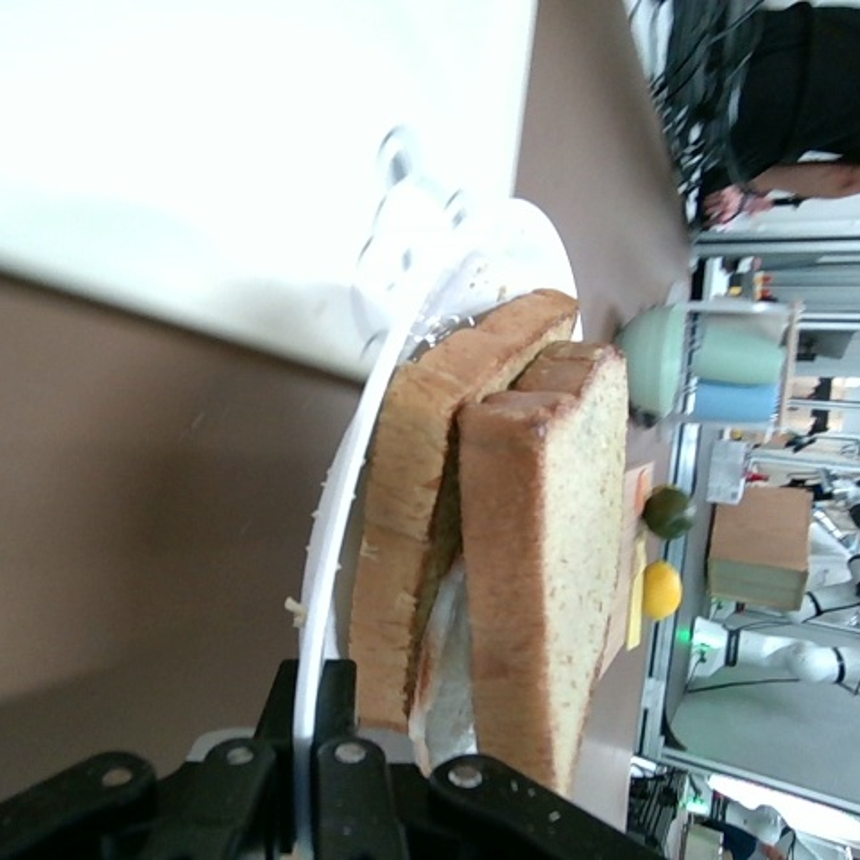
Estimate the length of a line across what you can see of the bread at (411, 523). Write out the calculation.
Real size ≈ 10.2 cm
Edge pixels: (355, 659), (502, 305)
Size in the image = √((502 - 355)² + (659 - 305)²) = 383 px
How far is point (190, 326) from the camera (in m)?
0.205
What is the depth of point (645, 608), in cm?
101.4
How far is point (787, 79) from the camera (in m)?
1.470
